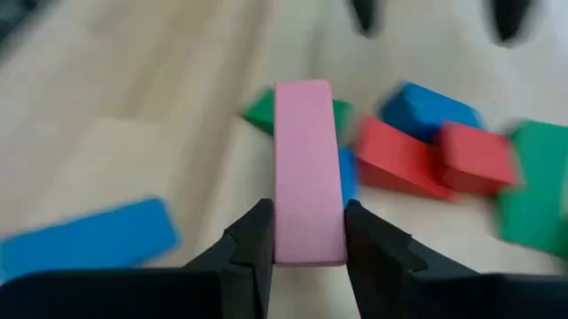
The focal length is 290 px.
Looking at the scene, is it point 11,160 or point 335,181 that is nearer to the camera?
point 335,181

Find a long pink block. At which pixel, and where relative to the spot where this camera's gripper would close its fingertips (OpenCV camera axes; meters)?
(307, 168), offset (-0.002, -0.016, -0.002)

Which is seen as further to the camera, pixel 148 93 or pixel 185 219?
pixel 148 93

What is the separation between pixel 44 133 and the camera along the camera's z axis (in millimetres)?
178

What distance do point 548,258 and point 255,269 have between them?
16.5 cm

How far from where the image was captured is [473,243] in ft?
0.482

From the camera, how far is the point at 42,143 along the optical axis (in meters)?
0.174

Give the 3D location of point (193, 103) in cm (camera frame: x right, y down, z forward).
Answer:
(-6.1, -3.8, 19.1)

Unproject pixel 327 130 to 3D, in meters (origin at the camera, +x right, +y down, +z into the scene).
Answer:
(0.017, -0.012, 0.114)

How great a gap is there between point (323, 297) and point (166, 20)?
234 millimetres

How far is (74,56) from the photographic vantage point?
0.695 feet

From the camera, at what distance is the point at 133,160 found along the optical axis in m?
0.169

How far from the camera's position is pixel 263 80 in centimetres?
20.1

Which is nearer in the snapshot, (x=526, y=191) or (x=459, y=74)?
(x=526, y=191)

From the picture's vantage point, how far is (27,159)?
16.8cm

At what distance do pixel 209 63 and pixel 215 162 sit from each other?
3.30 inches

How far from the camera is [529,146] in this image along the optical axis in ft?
0.493

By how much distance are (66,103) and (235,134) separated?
118 millimetres
